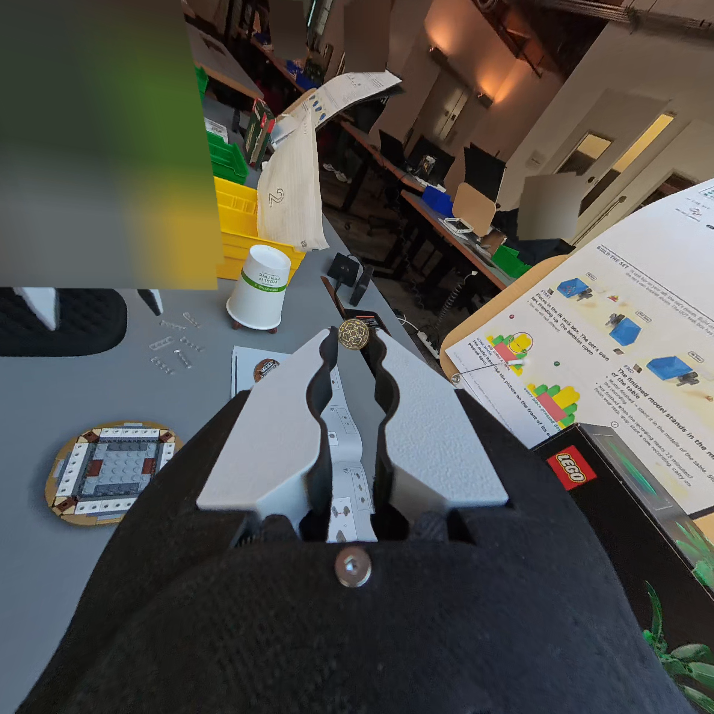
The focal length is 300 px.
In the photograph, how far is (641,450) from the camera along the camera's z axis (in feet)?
1.024

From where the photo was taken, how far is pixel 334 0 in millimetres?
4849

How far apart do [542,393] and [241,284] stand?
1.458ft

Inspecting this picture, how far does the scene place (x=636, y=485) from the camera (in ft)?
0.672

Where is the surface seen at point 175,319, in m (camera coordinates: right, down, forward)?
(-0.273, -0.055, 0.454)

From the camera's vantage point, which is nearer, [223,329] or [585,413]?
[585,413]

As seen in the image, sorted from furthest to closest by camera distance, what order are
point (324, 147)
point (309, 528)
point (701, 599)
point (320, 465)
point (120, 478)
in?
point (324, 147) → point (309, 528) → point (120, 478) → point (701, 599) → point (320, 465)

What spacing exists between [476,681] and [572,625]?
1.7cm

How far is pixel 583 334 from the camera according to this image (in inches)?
14.42

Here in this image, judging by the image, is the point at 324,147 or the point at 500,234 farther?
the point at 324,147

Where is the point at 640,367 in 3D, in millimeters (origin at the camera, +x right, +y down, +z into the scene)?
(308, 12, 328)

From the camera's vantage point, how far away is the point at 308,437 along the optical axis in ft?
0.259

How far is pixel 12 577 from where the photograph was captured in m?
0.226

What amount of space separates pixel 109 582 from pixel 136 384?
382 millimetres

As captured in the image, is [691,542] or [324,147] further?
[324,147]

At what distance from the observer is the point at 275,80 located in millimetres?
4179

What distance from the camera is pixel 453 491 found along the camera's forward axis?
0.066 metres

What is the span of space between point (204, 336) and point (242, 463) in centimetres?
44.0

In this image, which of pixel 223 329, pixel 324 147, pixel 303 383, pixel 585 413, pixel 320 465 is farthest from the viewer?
pixel 324 147

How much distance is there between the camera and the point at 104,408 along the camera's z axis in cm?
33.1

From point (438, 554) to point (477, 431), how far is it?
3.7 cm

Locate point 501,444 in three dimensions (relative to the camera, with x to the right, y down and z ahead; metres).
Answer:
(0.037, 0.022, 0.077)

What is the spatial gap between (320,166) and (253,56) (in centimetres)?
202.3
